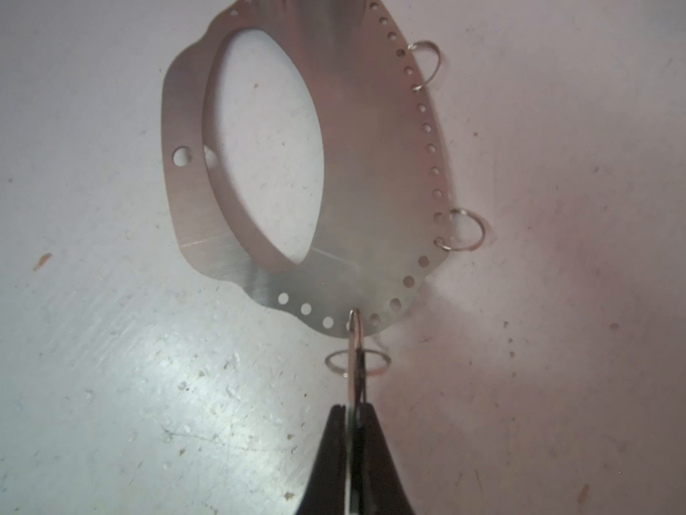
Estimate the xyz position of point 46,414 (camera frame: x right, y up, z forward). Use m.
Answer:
(-0.126, -0.062, 0.125)

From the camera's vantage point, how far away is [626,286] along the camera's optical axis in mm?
117

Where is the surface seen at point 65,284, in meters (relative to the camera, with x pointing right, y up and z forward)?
(-0.125, -0.012, 0.133)

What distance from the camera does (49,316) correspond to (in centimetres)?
13.1

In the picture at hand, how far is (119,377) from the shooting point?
12.5 centimetres

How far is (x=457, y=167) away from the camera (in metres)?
0.129

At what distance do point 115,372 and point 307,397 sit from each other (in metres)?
0.084

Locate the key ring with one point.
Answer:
(484, 232)

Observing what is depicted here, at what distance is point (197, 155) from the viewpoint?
0.453 feet

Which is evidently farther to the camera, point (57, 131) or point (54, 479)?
point (57, 131)

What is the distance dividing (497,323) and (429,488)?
66 mm

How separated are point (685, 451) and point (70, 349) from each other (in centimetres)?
25.4

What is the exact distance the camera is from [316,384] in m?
0.120

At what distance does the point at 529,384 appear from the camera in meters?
0.114

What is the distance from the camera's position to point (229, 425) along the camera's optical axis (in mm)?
120

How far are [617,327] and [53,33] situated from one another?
11.76 inches

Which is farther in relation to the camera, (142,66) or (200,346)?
(142,66)
